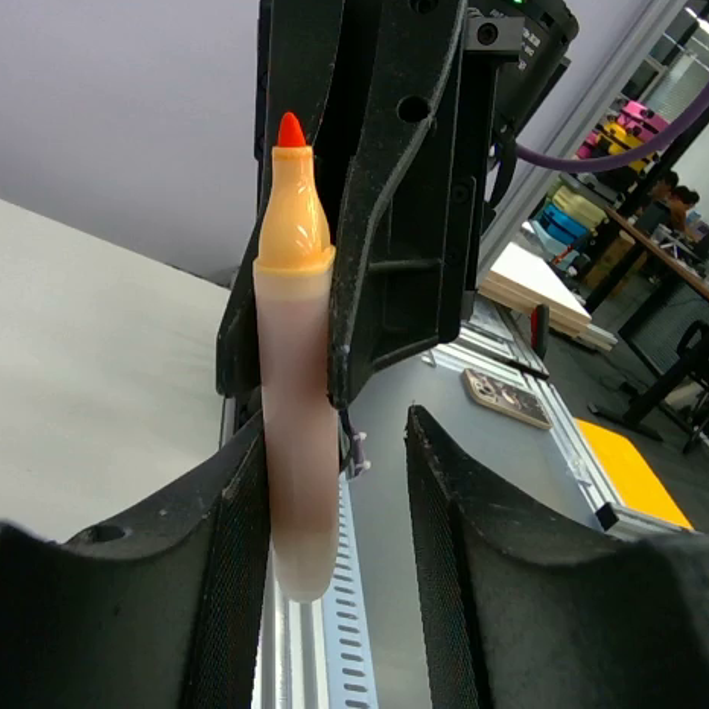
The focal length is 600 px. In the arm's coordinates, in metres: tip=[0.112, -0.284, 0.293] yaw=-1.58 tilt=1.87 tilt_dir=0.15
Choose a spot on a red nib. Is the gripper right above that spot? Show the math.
Red nib: pixel (289, 131)
Going straight down, the gripper lands at: (338, 420)
Offset right in the image ≈ -0.038 m
Offset up in the image ≈ -0.004 m
Image right, in the arm's axes = (cos(yaw), sin(yaw)) = (cos(-1.58), sin(-1.58)) = (-0.009, -1.000)
Image up, in the arm's axes = (-sin(yaw), cos(yaw)) = (1.000, -0.009)
Move = offset right · image right + offset up · image up = -0.038 · (-0.009, -1.000) + (-0.004) · (1.000, -0.009) = (-0.004, 0.038) m
Goal = tip + move = (0.112, -0.284) + (-0.004, 0.038) = (0.108, -0.246) m
Distance to move = √((-0.004)² + 0.038²) = 0.038 m
Lined up (within 0.02 m)? 0.038 ≥ 0.02, so no
